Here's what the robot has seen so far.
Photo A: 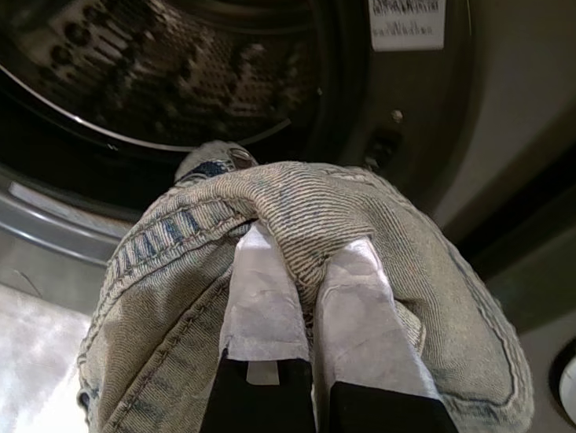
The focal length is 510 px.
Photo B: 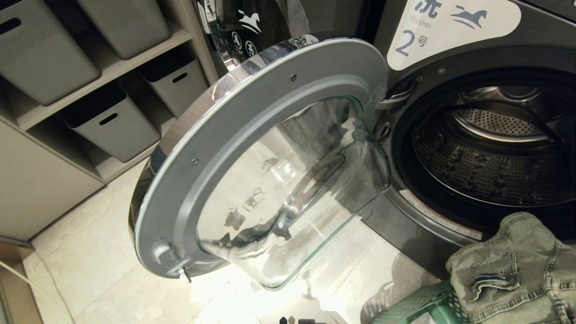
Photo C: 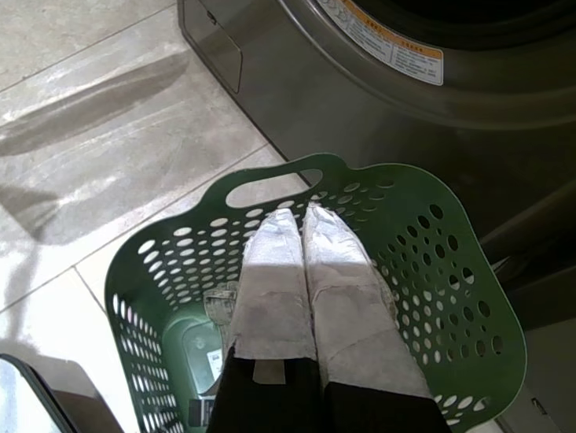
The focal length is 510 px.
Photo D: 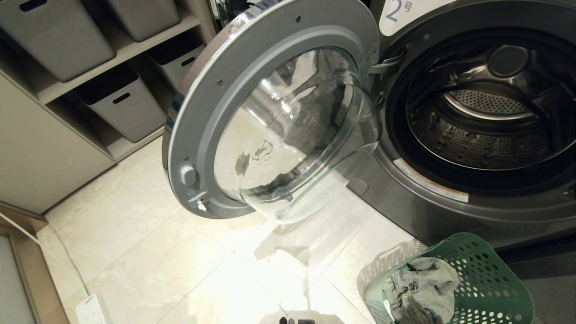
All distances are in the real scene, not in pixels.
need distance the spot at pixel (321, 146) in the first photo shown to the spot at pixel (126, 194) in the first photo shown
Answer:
24.1 centimeters.
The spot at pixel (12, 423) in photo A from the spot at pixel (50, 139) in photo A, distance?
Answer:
47.0 centimeters.
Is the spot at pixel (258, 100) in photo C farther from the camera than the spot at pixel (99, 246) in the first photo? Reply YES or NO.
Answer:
YES.
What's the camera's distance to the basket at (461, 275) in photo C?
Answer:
57.2 centimeters.
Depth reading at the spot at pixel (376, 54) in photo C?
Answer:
59.1 centimeters.
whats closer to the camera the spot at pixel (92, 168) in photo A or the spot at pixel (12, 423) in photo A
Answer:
The spot at pixel (92, 168) in photo A.
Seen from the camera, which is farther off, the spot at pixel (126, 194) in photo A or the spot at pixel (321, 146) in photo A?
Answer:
The spot at pixel (126, 194) in photo A.
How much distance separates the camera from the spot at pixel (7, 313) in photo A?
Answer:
80.2 centimeters.
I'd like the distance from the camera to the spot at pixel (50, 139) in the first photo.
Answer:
53.9 centimeters.
